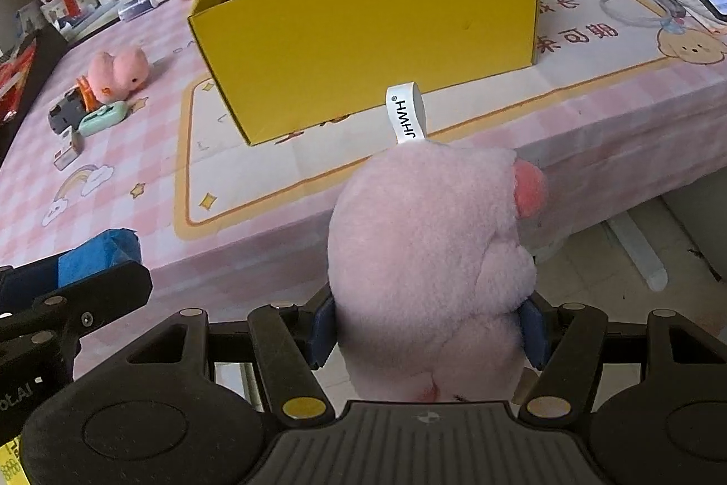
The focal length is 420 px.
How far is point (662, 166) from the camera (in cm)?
38.7
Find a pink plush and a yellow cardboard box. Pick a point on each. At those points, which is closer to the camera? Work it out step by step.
Pink plush: pixel (433, 274), depth ≈ 10.7 cm
Yellow cardboard box: pixel (306, 35), depth ≈ 25.5 cm
Compare the depths: 10.7 < 25.5
Answer: pink plush
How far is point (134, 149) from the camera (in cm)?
33.2
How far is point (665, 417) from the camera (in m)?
0.049
